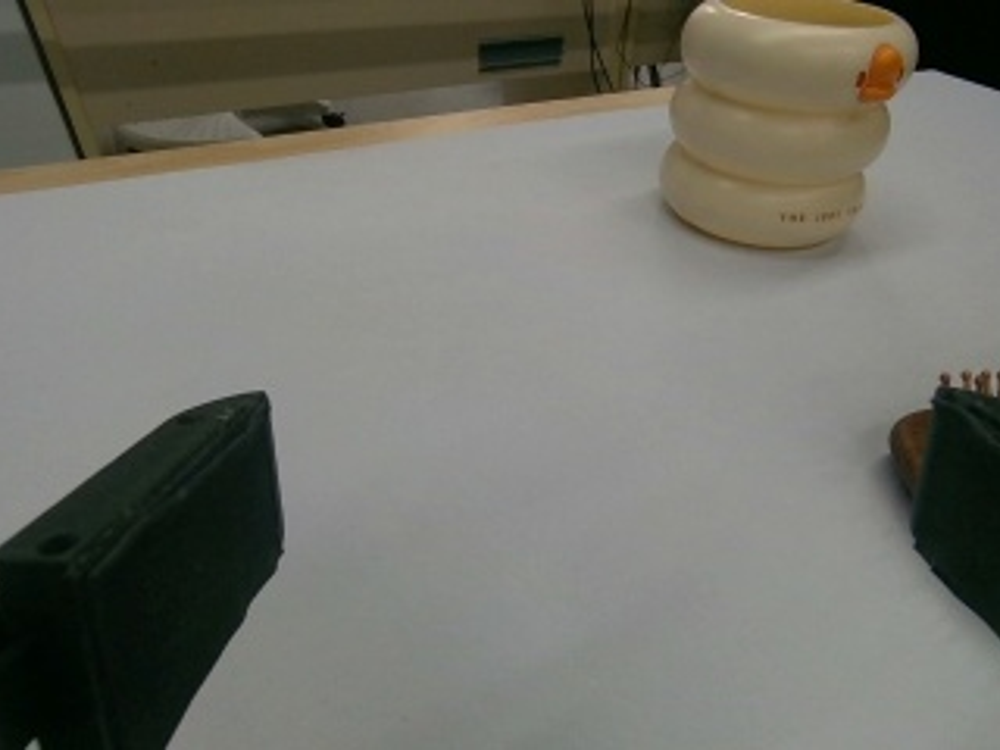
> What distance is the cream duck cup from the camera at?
Depth: 291 mm.
